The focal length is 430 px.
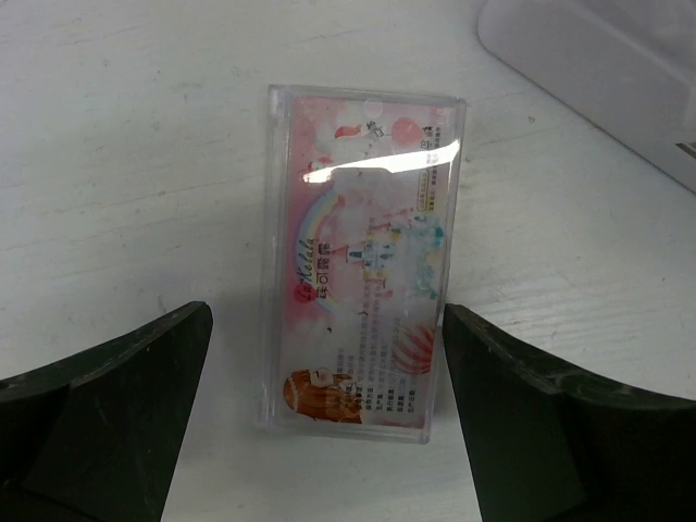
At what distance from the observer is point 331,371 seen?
144 mm

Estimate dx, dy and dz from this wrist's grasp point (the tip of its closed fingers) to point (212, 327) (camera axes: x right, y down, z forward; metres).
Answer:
(-0.041, 0.006, 0.006)

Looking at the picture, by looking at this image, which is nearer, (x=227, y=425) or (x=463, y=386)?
(x=463, y=386)

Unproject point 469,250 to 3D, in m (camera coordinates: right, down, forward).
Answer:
(0.046, -0.005, 0.151)

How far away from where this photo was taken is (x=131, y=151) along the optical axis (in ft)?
0.50

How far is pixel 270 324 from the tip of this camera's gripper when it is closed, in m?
0.02

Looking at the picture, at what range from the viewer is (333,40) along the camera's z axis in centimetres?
14.4

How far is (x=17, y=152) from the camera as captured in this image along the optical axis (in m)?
0.15

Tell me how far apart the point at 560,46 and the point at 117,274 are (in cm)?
16.1

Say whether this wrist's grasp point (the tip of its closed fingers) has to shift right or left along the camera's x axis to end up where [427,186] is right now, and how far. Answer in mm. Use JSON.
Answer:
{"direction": "right", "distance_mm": 34}

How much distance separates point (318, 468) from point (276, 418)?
3.0 cm

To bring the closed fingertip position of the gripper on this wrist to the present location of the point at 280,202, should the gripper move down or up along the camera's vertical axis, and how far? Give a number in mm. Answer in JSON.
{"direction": "up", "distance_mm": 39}

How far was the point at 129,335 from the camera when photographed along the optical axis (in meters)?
0.11

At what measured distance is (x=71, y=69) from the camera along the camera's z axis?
148 millimetres

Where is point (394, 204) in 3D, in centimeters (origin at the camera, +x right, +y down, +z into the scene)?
(1.8, -1.9, 13.8)

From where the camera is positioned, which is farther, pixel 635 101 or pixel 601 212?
pixel 601 212

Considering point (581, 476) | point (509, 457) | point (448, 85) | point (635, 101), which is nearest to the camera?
point (581, 476)

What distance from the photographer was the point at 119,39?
14.6 centimetres

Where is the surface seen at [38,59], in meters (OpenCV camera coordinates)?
(-0.106, -0.072, 0.148)

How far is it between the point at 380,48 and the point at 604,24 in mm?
69

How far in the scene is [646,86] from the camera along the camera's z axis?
10.8 centimetres

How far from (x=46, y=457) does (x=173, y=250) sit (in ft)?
0.31

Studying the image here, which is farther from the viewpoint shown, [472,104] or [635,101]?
[472,104]

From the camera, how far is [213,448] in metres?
0.17

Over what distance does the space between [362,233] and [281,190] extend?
0.04m

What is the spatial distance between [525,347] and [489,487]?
36 millimetres

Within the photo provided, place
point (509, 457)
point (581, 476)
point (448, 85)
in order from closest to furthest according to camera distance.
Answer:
1. point (581, 476)
2. point (509, 457)
3. point (448, 85)
